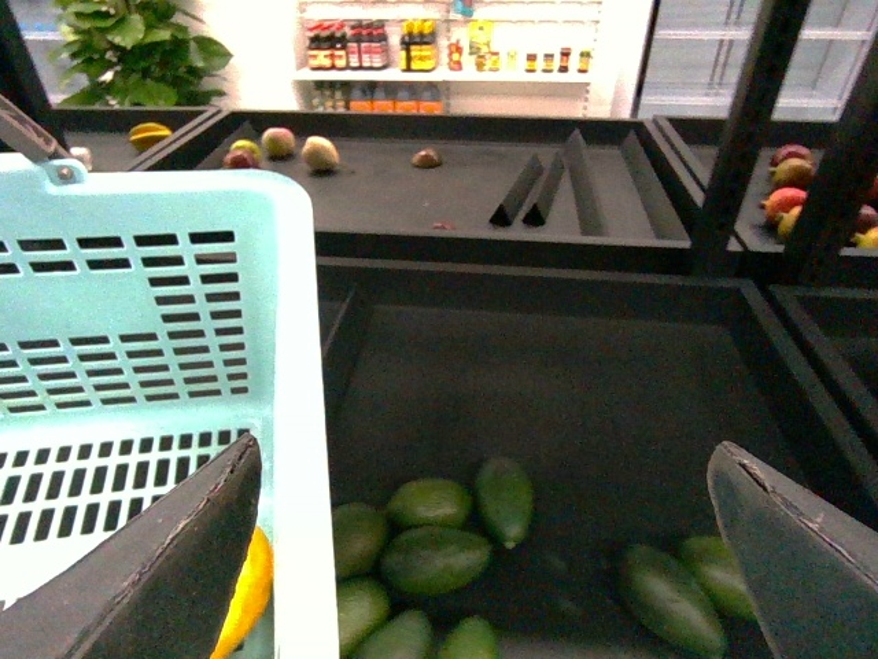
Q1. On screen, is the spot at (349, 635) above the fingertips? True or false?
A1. False.

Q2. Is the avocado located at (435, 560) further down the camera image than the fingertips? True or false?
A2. True.

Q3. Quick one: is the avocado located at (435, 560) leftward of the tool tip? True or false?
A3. True.

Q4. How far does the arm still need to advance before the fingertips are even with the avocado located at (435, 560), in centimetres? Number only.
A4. 23.9

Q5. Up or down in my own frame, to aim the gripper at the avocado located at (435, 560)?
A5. down

